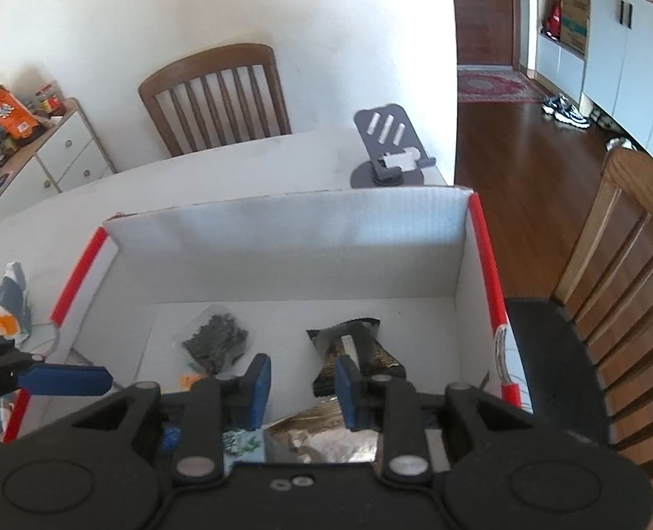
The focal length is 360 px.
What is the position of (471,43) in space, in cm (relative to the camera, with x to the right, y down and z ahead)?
(114.2, -171.0, 223.4)

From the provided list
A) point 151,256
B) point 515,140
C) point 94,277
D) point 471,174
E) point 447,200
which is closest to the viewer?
point 447,200

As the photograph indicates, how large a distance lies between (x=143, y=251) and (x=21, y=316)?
9.08 inches

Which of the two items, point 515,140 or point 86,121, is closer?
point 86,121

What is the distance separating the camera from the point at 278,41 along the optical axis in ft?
3.04

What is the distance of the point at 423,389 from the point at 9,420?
0.28 metres

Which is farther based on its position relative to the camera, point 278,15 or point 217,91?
point 217,91

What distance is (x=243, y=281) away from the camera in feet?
0.94

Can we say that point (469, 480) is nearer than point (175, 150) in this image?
Yes

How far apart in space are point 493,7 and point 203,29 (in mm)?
2335

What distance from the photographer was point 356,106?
110.2 cm

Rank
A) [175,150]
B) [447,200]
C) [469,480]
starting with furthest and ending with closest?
1. [175,150]
2. [447,200]
3. [469,480]

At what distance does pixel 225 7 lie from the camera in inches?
32.41

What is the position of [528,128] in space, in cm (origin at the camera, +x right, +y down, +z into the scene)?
(118.4, -79.8, 175.5)

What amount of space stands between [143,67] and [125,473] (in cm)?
124.2

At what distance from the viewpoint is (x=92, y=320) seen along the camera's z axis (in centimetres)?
22.9

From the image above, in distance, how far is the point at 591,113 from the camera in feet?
5.60

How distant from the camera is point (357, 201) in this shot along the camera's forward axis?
219mm

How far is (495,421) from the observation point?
7.4 centimetres

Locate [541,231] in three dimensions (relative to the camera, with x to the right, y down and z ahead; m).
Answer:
(0.870, -0.140, 1.269)

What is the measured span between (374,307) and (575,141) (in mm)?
2103

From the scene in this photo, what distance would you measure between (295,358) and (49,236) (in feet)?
1.60

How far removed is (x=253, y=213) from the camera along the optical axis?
0.23m
